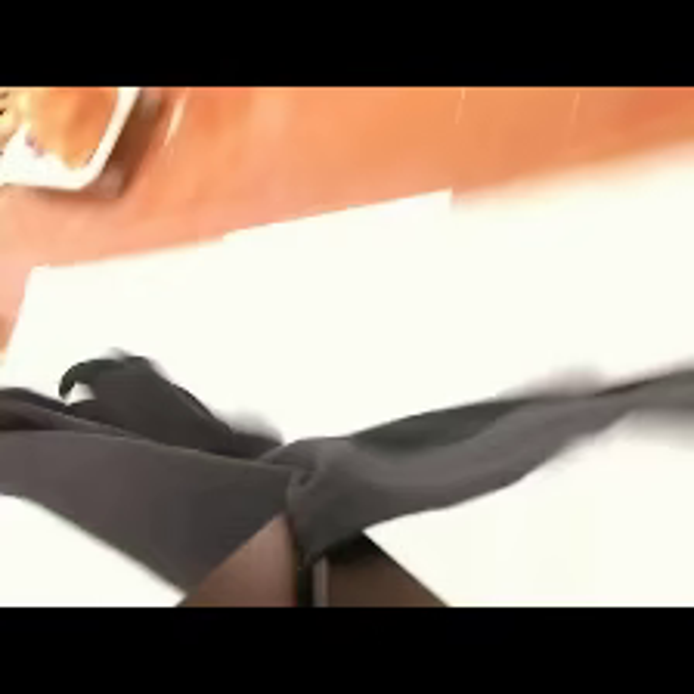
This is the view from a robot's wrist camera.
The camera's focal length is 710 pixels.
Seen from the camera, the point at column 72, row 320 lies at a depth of 904mm.
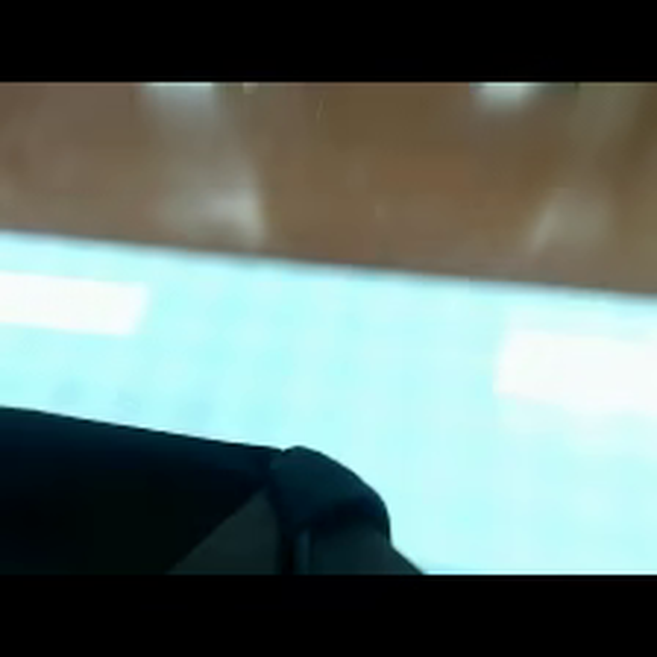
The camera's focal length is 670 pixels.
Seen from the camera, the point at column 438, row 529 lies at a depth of 678mm.
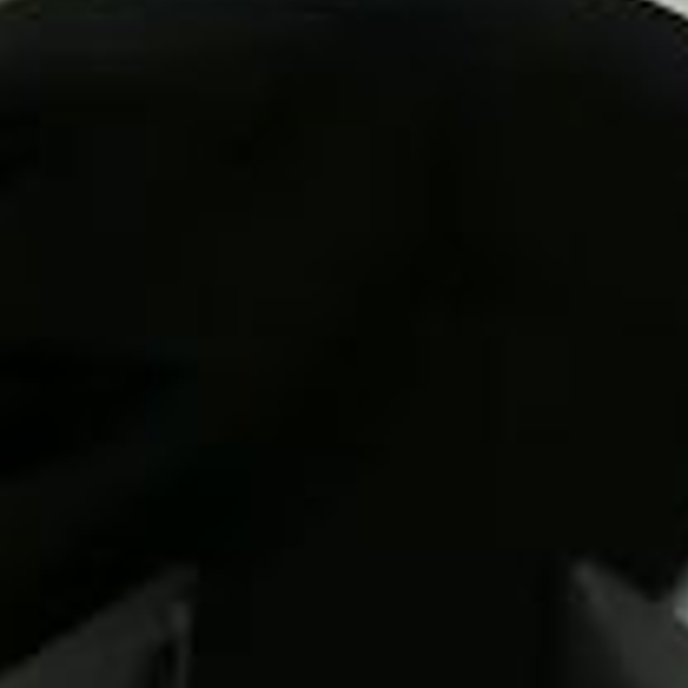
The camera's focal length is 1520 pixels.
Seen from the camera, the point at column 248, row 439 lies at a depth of 365mm.
